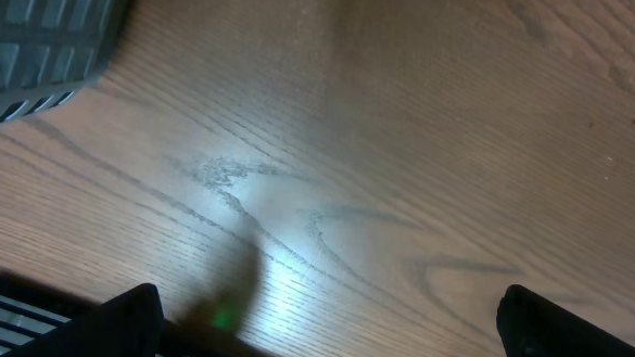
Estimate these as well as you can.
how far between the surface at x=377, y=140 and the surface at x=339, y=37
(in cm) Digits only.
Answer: 8.8
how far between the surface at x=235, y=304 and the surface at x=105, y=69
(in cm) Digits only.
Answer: 23.4
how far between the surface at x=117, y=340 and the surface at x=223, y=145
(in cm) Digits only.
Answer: 23.3
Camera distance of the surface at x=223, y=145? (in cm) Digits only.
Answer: 30.1
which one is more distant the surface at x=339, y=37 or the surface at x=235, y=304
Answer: surface at x=235, y=304
